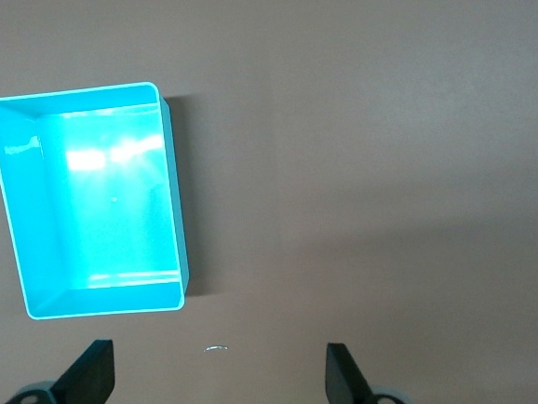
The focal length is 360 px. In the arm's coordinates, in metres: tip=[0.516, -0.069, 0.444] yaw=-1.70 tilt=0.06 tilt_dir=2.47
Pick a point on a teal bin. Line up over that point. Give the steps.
Teal bin: pixel (175, 223)
Where the gripper would land: (245, 227)
Offset right in the image ~ -0.099 m
Offset up in the image ~ 0.018 m
Image right, in the arm's axes = (cos(yaw), sin(yaw)) = (cos(-1.70), sin(-1.70)) = (-0.129, -0.992)
Image up, in the arm's axes = (-sin(yaw), cos(yaw)) = (0.992, -0.129)
Move = offset right * image right + offset up * image up = -0.099 * (-0.129, -0.992) + 0.018 * (0.992, -0.129) = (0.031, 0.096) m
Goal = tip + move = (0.516, -0.069) + (0.031, 0.096) = (0.547, 0.027) m
Length of the move = sqrt(0.031**2 + 0.096**2) = 0.101 m
Lined up before the move (within 0.02 m)? 0.101 >= 0.02, so no
